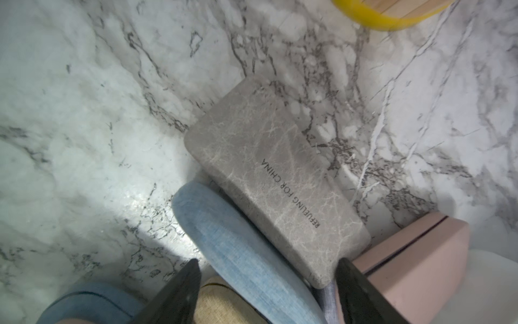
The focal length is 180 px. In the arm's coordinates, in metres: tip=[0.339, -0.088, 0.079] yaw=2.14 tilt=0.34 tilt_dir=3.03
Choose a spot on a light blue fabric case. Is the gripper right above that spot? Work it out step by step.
Light blue fabric case: pixel (238, 247)
Going straight down, the gripper lands at: (258, 248)
Offset right in the image ≈ -0.013 m
Offset up in the image ≈ 0.004 m
Image right, in the arm's axes = (cos(yaw), sin(yaw)) = (cos(2.14), sin(2.14)) = (-0.539, 0.842)
Image up, in the arm's axes = (-sin(yaw), cos(yaw)) = (-0.842, -0.539)
Move = offset right * image right + offset up * image up = -0.013 * (-0.539, 0.842) + 0.004 * (-0.842, -0.539) = (0.004, -0.013) m
Target = tip + move = (0.339, -0.088) + (0.004, -0.013) = (0.343, -0.101) m
Length of the move = sqrt(0.004^2 + (-0.013)^2) = 0.014 m
Lined up (within 0.02 m)? 0.014 < 0.02, so yes
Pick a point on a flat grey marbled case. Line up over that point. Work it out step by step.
Flat grey marbled case: pixel (274, 182)
Going straight down, the gripper lands at: (258, 248)
Offset right in the image ≈ 0.016 m
Offset up in the image ≈ 0.031 m
Image right, in the arm's axes = (cos(yaw), sin(yaw)) = (cos(2.14), sin(2.14)) = (-0.539, 0.842)
Image up, in the arm's axes = (-sin(yaw), cos(yaw)) = (-0.842, -0.539)
Move = offset right * image right + offset up * image up = 0.016 * (-0.539, 0.842) + 0.031 * (-0.842, -0.539) = (-0.035, -0.003) m
Target = tip + move = (0.339, -0.088) + (-0.035, -0.003) = (0.304, -0.091) m
Length of the move = sqrt((-0.035)^2 + (-0.003)^2) = 0.035 m
Lined up already (within 0.02 m)? 0.035 >= 0.02, so no
